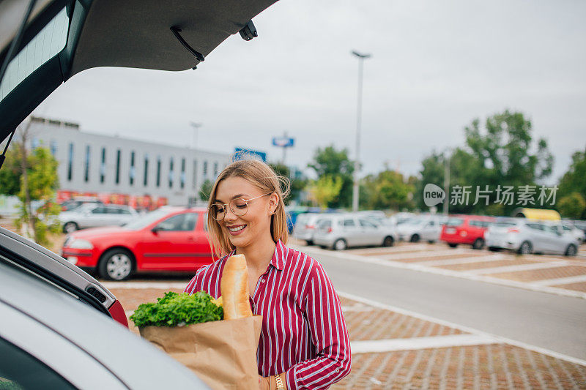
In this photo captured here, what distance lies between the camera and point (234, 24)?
52.4 inches

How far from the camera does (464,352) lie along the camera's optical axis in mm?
6023

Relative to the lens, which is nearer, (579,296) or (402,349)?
(402,349)

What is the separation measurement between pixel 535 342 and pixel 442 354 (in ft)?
6.59

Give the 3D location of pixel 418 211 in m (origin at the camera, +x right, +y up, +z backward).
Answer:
(15.76, -2.11, -56.56)

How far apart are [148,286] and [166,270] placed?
68cm

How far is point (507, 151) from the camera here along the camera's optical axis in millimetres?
19000

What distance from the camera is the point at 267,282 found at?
5.60 feet

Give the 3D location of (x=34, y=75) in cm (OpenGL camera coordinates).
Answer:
(-72, 33, -126)

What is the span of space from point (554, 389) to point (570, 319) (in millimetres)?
4493

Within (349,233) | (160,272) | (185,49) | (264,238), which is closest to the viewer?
(185,49)

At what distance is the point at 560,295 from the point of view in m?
11.1

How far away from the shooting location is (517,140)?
60.0ft

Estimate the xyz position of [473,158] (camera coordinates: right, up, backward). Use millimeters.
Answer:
(9713, 1970, -24250)

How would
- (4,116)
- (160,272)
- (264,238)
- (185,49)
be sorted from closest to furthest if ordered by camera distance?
(4,116)
(185,49)
(264,238)
(160,272)

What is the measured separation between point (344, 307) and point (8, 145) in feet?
25.2

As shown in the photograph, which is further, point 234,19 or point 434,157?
point 434,157

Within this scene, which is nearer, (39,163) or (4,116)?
(4,116)

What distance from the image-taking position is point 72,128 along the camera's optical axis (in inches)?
2408

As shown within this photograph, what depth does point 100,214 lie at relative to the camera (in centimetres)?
2475

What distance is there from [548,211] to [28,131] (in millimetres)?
21836

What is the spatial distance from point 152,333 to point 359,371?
434cm

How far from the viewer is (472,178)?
20.9 m
